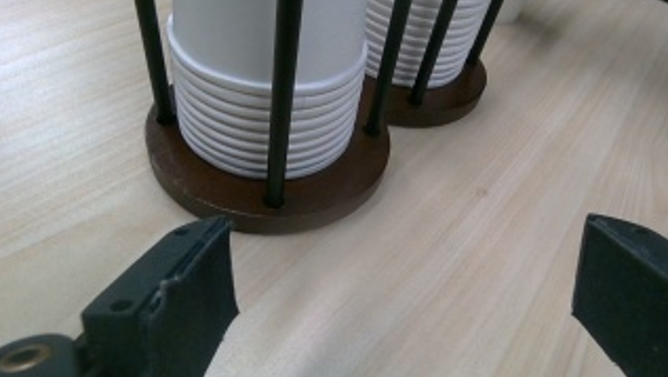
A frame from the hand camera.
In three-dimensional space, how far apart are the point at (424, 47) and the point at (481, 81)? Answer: ~5.6 centimeters
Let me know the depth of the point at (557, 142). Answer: ~25.7 centimeters
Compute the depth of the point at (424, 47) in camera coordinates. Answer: ~23.0 centimeters
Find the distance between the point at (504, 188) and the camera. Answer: ~22.2 centimeters
